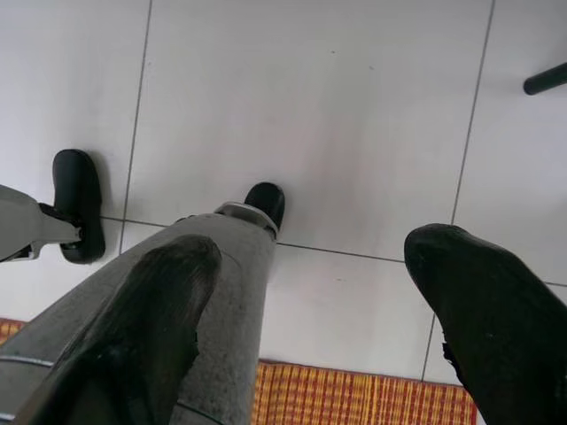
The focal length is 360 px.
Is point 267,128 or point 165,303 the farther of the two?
point 267,128

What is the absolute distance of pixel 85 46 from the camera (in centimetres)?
60.7

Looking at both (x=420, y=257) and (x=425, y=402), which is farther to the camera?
(x=425, y=402)

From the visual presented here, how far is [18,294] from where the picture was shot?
0.639m

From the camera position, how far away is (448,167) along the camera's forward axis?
24.10 inches

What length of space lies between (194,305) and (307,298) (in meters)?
0.569

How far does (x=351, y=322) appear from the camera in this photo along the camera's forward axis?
2.064 ft

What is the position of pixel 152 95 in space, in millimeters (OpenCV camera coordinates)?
(-221, -193, 613)

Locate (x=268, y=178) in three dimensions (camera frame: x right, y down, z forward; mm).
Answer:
(-23, -51, 613)

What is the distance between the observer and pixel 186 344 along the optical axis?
3.10 inches

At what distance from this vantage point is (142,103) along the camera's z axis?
612mm

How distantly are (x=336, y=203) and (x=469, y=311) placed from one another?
0.546 metres

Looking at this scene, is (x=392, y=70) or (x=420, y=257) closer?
(x=420, y=257)

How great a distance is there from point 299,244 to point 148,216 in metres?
0.262

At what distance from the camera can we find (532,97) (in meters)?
0.605

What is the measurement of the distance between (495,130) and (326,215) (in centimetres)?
32.2

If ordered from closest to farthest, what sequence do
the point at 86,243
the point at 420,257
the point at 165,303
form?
the point at 165,303, the point at 420,257, the point at 86,243

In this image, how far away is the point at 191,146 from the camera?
2.014 feet

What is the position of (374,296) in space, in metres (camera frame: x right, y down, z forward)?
(0.161, 0.154, 0.629)

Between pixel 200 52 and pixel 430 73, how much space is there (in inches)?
15.37

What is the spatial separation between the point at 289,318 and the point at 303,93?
389mm

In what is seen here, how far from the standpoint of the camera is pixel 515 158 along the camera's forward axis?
0.609 m

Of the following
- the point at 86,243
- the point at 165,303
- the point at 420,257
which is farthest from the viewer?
the point at 86,243
